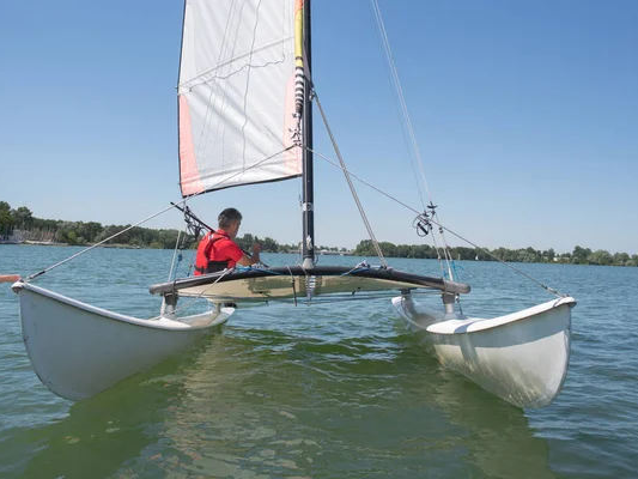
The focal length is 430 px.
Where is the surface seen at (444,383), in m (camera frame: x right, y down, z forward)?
(1.27, 1.46, 4.45)

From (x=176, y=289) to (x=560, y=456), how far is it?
378 centimetres

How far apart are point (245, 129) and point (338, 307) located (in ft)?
18.9

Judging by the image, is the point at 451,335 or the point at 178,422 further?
the point at 451,335

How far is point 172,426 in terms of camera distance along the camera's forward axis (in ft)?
10.4

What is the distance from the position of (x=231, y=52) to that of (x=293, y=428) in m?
5.31

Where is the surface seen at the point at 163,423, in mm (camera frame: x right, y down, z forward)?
(-1170, 1380, 3235)

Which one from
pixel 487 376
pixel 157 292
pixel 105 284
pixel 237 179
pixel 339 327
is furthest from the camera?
pixel 105 284

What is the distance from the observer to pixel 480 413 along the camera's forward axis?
3656mm

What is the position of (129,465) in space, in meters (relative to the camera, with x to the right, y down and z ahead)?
(-1.14, 1.35, 2.58)

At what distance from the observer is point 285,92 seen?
5794 mm

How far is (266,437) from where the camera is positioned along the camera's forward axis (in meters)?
3.06

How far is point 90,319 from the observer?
3.29 m

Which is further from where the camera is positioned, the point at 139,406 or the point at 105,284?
the point at 105,284

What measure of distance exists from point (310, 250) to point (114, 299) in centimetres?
771

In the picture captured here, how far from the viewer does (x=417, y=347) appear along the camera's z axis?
6.08 m

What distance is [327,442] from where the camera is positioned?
9.89 feet

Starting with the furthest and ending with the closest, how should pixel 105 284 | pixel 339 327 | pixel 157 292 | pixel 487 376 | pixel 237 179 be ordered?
pixel 105 284, pixel 339 327, pixel 237 179, pixel 157 292, pixel 487 376

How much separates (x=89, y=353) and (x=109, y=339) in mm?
231

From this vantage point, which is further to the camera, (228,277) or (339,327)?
(339,327)

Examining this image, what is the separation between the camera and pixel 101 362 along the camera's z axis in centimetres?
352

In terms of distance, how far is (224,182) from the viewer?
6453 mm

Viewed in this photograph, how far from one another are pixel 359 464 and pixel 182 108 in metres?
6.17
